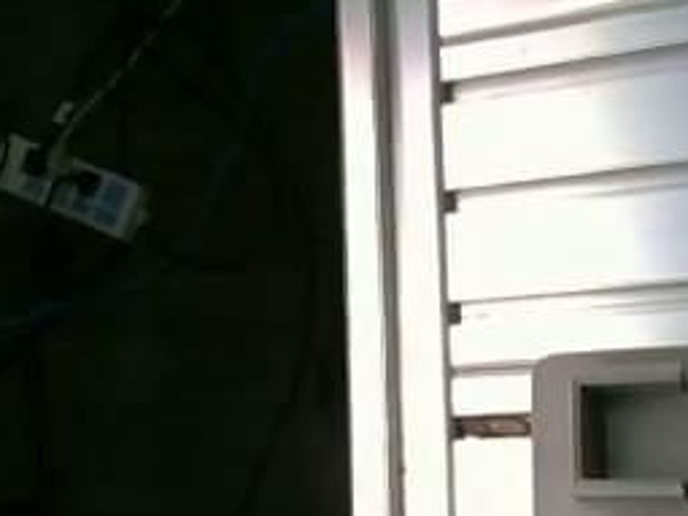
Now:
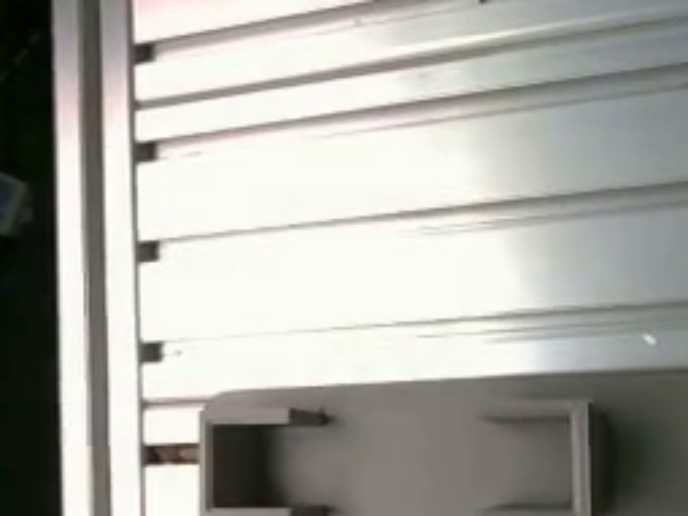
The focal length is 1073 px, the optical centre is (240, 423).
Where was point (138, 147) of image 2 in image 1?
[441, 87]
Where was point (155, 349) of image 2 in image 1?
[456, 310]
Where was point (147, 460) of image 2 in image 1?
[454, 433]
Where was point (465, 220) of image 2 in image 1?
out of view
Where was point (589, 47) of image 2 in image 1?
out of view
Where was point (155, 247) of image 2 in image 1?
[454, 197]
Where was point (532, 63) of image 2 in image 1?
out of view
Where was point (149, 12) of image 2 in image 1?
out of view
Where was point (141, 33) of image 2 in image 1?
out of view
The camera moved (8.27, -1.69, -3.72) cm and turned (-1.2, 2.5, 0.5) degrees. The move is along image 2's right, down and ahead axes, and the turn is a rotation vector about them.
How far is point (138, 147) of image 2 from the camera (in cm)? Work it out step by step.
Same point in image 1: (441, 87)
Lens distortion: small
With the camera's turn undone = (441, 87) rotated by (1.2, -2.5, -0.5) degrees = (391, 63)
Disparity in x = 391 − 138 = 253 px
Pixels from centre = 391 − 240 = 151 px
Depth = (focal length × move right − pixels from centre × move ahead) ÷ disparity = (1073 × 8.27 − 151 × (-3.72)) ÷ 253 = (8873.71 − (-561.72)) ÷ 253 = 9435.43 ÷ 253 = 37.3 cm
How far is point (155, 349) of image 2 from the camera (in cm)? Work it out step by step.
Same point in image 1: (456, 310)
Lens distortion: small
With the camera's turn undone = (456, 310) rotated by (1.2, -2.5, -0.5) degrees = (407, 287)
Disparity in x = 407 − 155 = 252 px
Pixels from centre = 407 − 240 = 167 px
Depth = (focal length × move right − pixels from centre × move ahead) ÷ disparity = (1073 × 8.27 − 167 × (-3.72)) ÷ 252 = (8873.71 − (-621.24)) ÷ 252 = 9494.95 ÷ 252 = 37.7 cm
